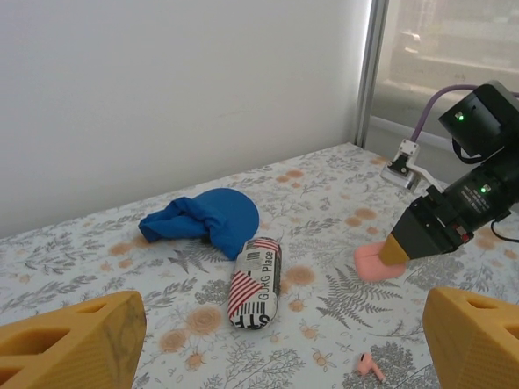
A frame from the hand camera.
How far do I need to slide sideways to line up with the pink earbud (mm)? Reply in plain English. -> 92 mm right, roughly.
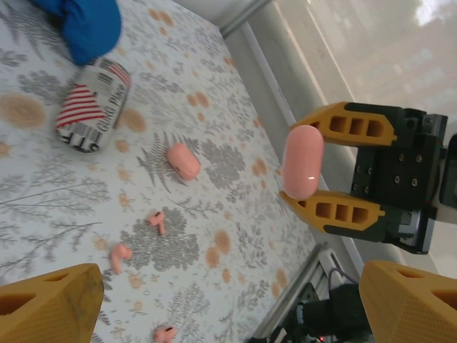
How far do I need to slide sideways to line up with the pink charging case located at (181, 158) (mm)? Reply in plain English. -> 73 mm left, roughly.
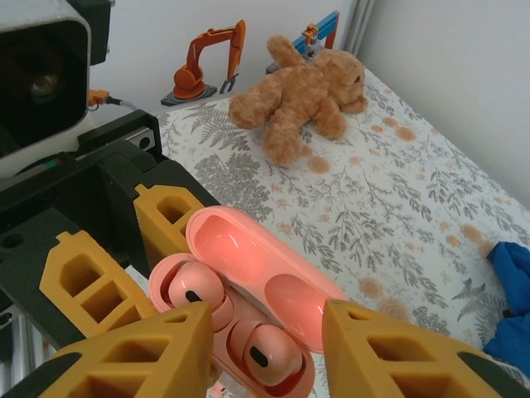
How far do I need to slide sideways to line up with the salmon-pink rounded charging case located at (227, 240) (mm)? Reply in plain English. -> 13 mm left, roughly.
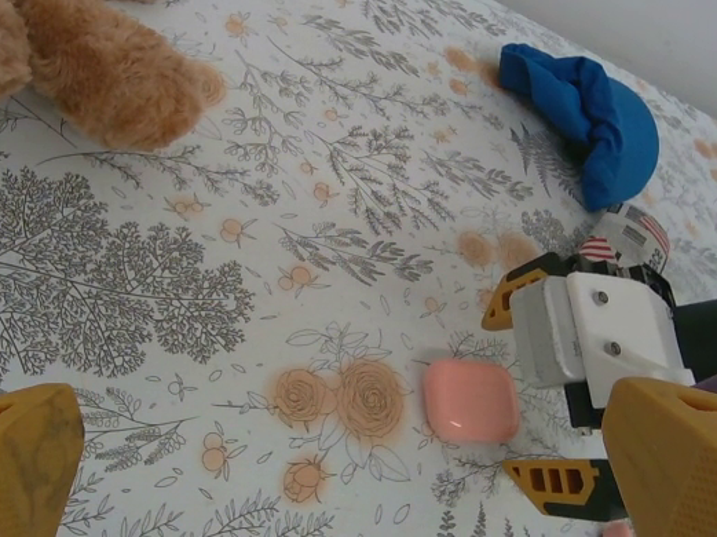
How far do I need to slide sideways to line up with the salmon-pink charging case located at (469, 395) (mm)? Reply in plain English. -> 73 mm right, roughly.
